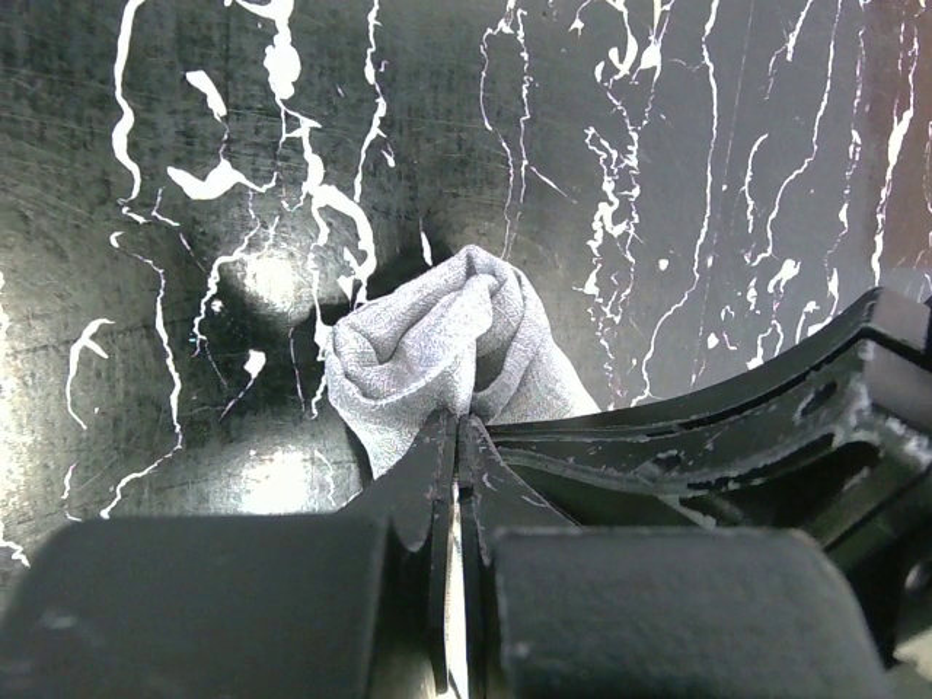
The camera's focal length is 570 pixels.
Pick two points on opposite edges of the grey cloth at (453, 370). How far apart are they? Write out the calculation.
Actual span ≈ 6.4 cm
Endpoints: (349, 427), (547, 321)
Apparent span = √((547 - 349)² + (427 - 321)²) = 225 px
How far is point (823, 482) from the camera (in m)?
0.09
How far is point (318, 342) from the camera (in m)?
0.16
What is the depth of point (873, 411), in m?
0.08
